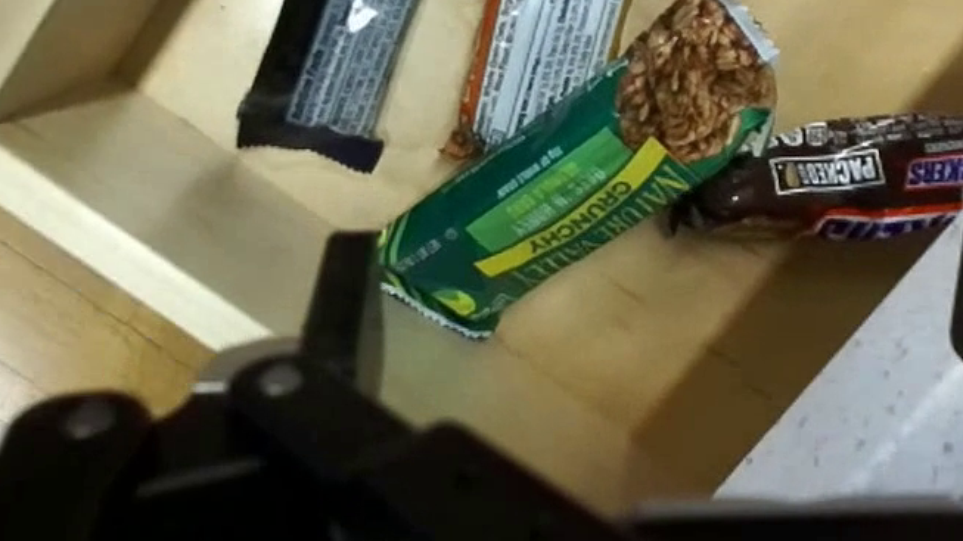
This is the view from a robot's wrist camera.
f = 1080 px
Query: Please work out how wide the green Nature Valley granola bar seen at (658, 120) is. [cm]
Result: Roughly 4.0 cm
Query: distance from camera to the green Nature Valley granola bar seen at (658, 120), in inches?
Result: Roughly 11.2 in
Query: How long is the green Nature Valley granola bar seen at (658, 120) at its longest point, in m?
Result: Roughly 0.132 m
